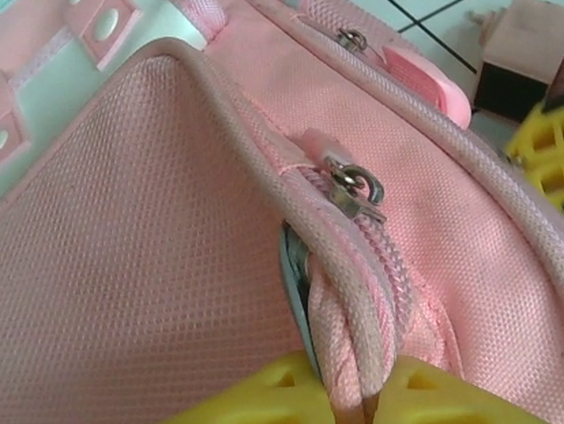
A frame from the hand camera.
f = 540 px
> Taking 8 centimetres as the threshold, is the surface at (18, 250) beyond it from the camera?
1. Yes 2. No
1. Yes
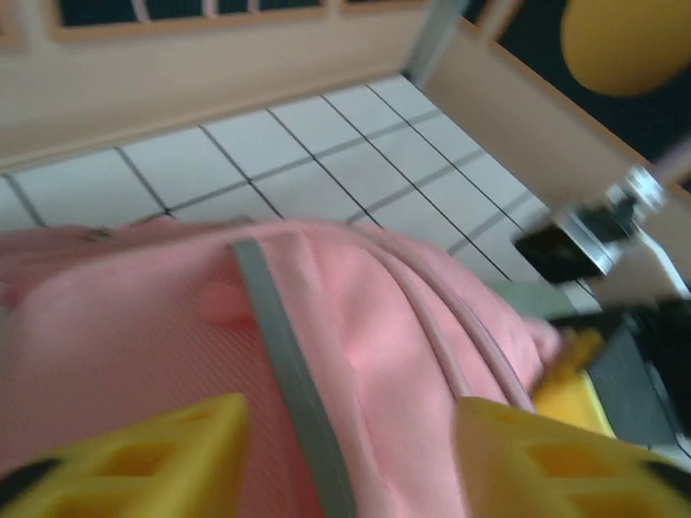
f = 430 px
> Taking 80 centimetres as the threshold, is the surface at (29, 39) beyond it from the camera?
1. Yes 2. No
2. No
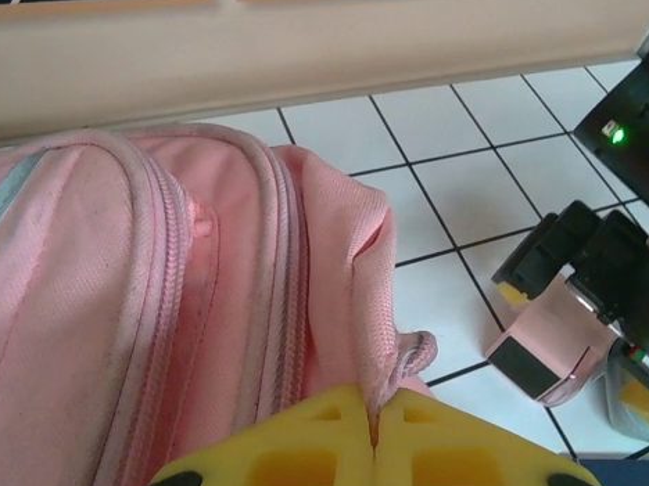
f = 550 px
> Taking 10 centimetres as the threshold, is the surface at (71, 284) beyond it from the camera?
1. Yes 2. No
1. Yes
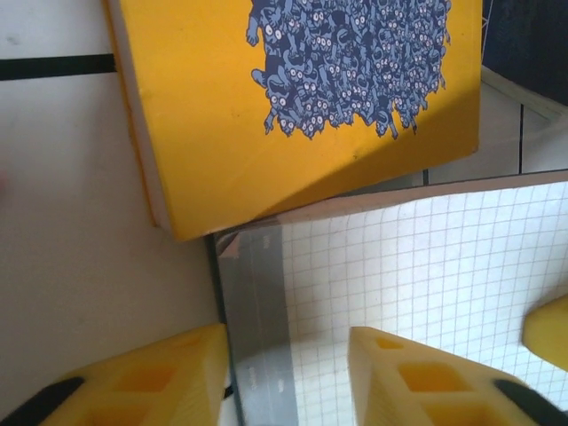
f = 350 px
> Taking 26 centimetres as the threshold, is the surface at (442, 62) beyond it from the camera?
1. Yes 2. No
2. No
